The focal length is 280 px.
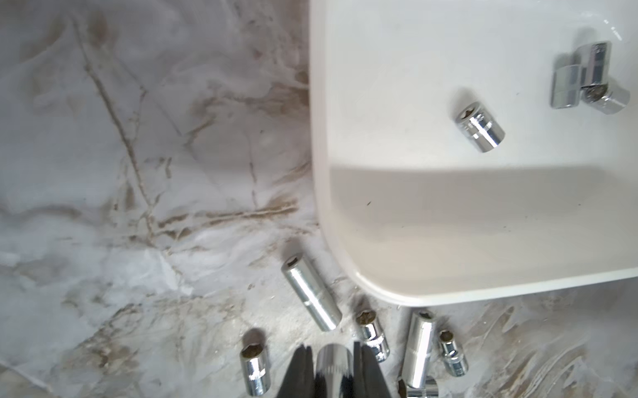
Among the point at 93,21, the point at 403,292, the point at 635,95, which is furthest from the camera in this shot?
the point at 635,95

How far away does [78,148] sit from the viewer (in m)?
0.151

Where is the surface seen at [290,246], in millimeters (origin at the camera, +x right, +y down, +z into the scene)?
(-17, 28, 176)

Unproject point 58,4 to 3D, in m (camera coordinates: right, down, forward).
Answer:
(-0.123, -0.086, 0.142)

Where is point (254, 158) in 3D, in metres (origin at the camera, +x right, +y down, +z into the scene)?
(-0.037, -0.021, 0.165)

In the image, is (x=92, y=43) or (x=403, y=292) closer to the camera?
(x=403, y=292)

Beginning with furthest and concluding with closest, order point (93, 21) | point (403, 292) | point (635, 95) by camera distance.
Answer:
point (635, 95) → point (93, 21) → point (403, 292)

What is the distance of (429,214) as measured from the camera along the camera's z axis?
18.2 cm

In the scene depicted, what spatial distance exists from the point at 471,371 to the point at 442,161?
15.9cm

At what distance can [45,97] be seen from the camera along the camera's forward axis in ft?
0.480

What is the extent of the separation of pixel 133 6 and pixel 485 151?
8.30 inches

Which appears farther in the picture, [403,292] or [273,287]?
[273,287]

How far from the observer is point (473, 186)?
0.185m

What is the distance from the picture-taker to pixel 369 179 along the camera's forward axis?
6.81 inches

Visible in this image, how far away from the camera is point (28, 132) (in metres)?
0.147

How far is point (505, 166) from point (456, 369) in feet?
0.462

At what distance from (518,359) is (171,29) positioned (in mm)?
321

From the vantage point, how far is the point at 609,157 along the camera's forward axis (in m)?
0.191

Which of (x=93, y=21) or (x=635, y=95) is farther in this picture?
(x=635, y=95)

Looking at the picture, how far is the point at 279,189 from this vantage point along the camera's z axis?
170mm

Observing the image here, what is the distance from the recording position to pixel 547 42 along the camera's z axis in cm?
17.7

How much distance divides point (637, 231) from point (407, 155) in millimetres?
151

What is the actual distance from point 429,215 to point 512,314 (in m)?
0.111
